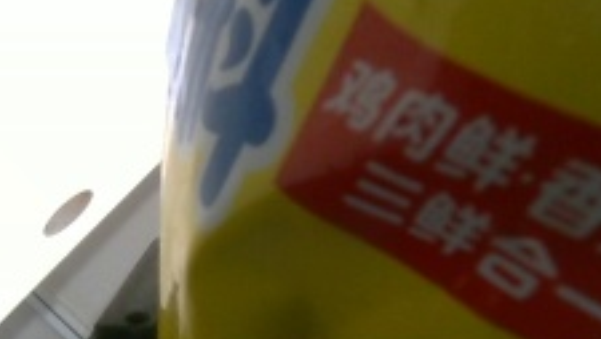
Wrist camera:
> Which of these is closer to the viewer: the spot at pixel (276, 41) or the spot at pixel (158, 12)?
A) the spot at pixel (158, 12)
B) the spot at pixel (276, 41)
B
> In three-dimensional space, how far apart are the spot at pixel (62, 188) and the spot at pixel (423, 4)?
A) 6.2 cm
B) 12.1 cm
C) 46.1 cm
D) 23.6 cm
C
> How far from the camera would you say the spot at pixel (204, 321) is?
A) 6.3 cm
B) 11.0 cm
C) 3.6 cm
A
> What's the camera depth reading for the spot at pixel (556, 36)?
A) 4.1 cm
B) 1.1 cm
C) 2.1 cm
A
> How far would I have to move to get from the spot at pixel (276, 41) to the spot at pixel (100, 134) in a straight line?
A) 80.4 cm
B) 42.3 cm
B
> what depth is the spot at pixel (62, 188) at
A) 46.0 cm
B) 29.1 cm
C) 72.9 cm
D) 115.5 cm
A
> What's the depth to the spot at pixel (100, 134)?
A) 21.0 cm
B) 44.8 cm
B
> Can you measure the spot at pixel (158, 12) to the spot at pixel (556, 36)?
A) 75.3 cm
B) 37.1 cm
C) 18.3 cm
B
